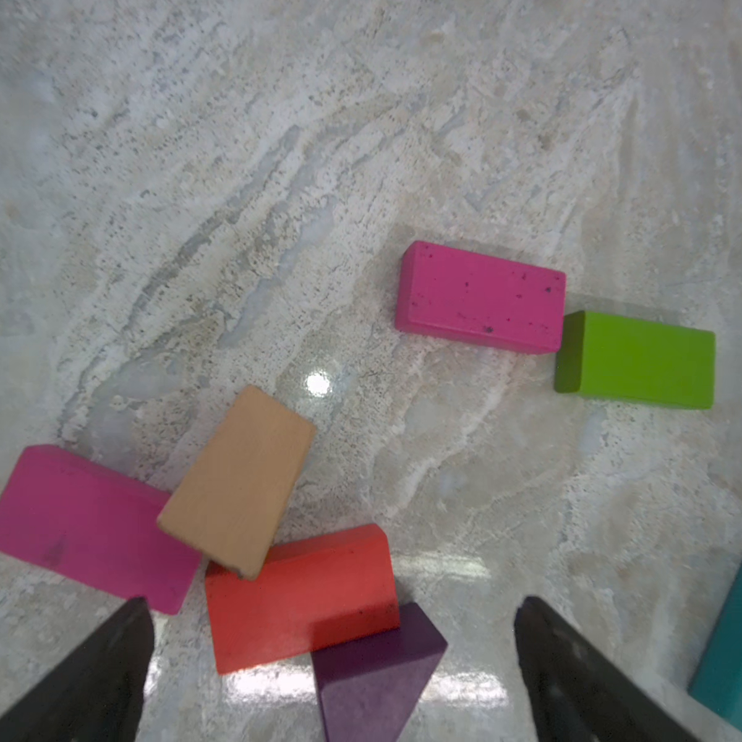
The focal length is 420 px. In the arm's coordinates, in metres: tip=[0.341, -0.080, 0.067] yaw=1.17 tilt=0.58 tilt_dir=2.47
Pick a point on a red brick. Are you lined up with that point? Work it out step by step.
Red brick: at (301, 597)
Where the gripper would land: (316, 554)
Offset right in the image ≈ -0.005 m
Offset up in the image ≈ -0.012 m
Image right, in the arm's axes = (cos(yaw), sin(yaw)) = (cos(1.17), sin(1.17)) = (0.390, 0.921)
Image up, in the arm's axes = (-sin(yaw), cos(yaw)) = (-0.921, 0.390)
Move = offset right · image right + offset up · image up = -0.005 · (0.390, 0.921) + (-0.012) · (-0.921, 0.390) = (0.009, -0.009) m
Goal = tip + move = (0.341, -0.080) + (0.009, -0.009) = (0.350, -0.089) m
Length of the move = √(0.009² + (-0.009)²) = 0.013 m
Lined up (within 0.02 m)? 0.013 < 0.02, so yes
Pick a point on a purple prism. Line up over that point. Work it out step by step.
Purple prism: at (378, 680)
Where the gripper would land: (316, 554)
Offset right in the image ≈ 0.017 m
Offset up in the image ≈ -0.033 m
Image right, in the arm's axes = (cos(yaw), sin(yaw)) = (cos(1.17), sin(1.17)) = (0.390, 0.921)
Image up, in the arm's axes = (-sin(yaw), cos(yaw)) = (-0.921, 0.390)
Move = offset right · image right + offset up · image up = 0.017 · (0.390, 0.921) + (-0.033) · (-0.921, 0.390) = (0.037, 0.003) m
Goal = tip + move = (0.341, -0.080) + (0.037, 0.003) = (0.378, -0.077) m
Length of the move = √(0.037² + 0.003²) = 0.037 m
Lined up to begin with (within 0.02 m)? 0.037 ≥ 0.02, so no
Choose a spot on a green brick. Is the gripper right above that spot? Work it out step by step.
Green brick: at (635, 360)
Where the gripper would land: (316, 554)
Offset right in the image ≈ 0.122 m
Offset up in the image ≈ 0.061 m
Image right, in the arm's axes = (cos(yaw), sin(yaw)) = (cos(1.17), sin(1.17)) = (0.390, 0.921)
Image up, in the arm's axes = (-sin(yaw), cos(yaw)) = (-0.921, 0.390)
Move = offset right · image right + offset up · image up = 0.122 · (0.390, 0.921) + 0.061 · (-0.921, 0.390) = (-0.009, 0.136) m
Goal = tip + move = (0.341, -0.080) + (-0.009, 0.136) = (0.332, 0.056) m
Length of the move = √((-0.009)² + 0.136²) = 0.136 m
Lined up (within 0.02 m)? 0.136 ≥ 0.02, so no
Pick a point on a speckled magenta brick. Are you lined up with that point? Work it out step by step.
Speckled magenta brick: at (481, 298)
Where the gripper would land: (316, 554)
Offset right in the image ≈ 0.059 m
Offset up in the image ≈ 0.081 m
Image right, in the arm's axes = (cos(yaw), sin(yaw)) = (cos(1.17), sin(1.17)) = (0.390, 0.921)
Image up, in the arm's axes = (-sin(yaw), cos(yaw)) = (-0.921, 0.390)
Move = offset right · image right + offset up · image up = 0.059 · (0.390, 0.921) + 0.081 · (-0.921, 0.390) = (-0.052, 0.086) m
Goal = tip + move = (0.341, -0.080) + (-0.052, 0.086) = (0.289, 0.006) m
Length of the move = √((-0.052)² + 0.086²) = 0.100 m
Lined up (within 0.02 m)? 0.100 ≥ 0.02, so no
